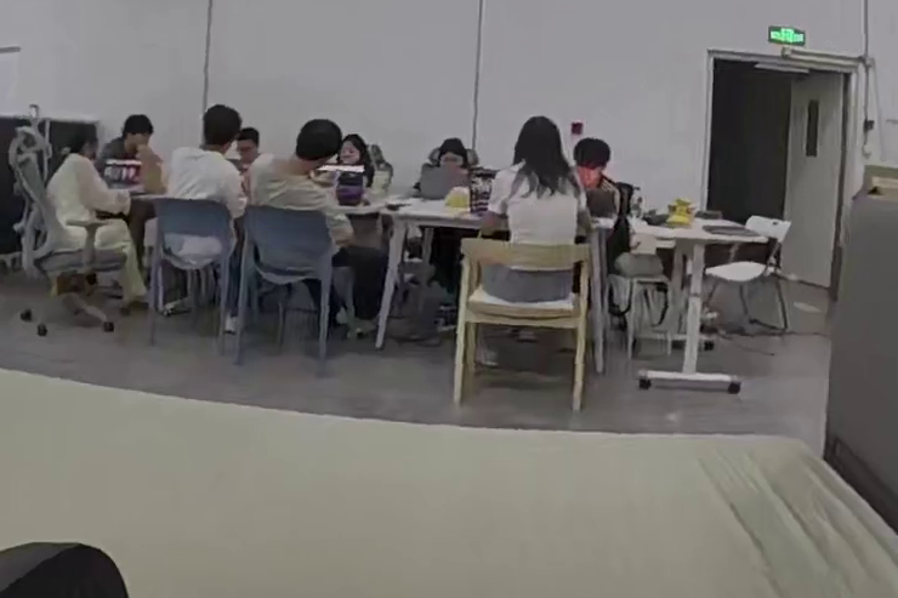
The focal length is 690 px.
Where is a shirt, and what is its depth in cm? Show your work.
Location: (279, 186)
Edge pixels: (251, 171), (350, 221)
Apparent size = sqrt((350 - 251)^2 + (221 - 171)^2) = 111 px
Physical size ≈ 51.8 cm
Distance = focal length * physical size / apparent size = 690 * 51.8 / 111 = 322.0 cm
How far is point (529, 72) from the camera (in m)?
5.970
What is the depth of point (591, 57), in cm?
596.0
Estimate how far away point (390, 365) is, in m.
3.407
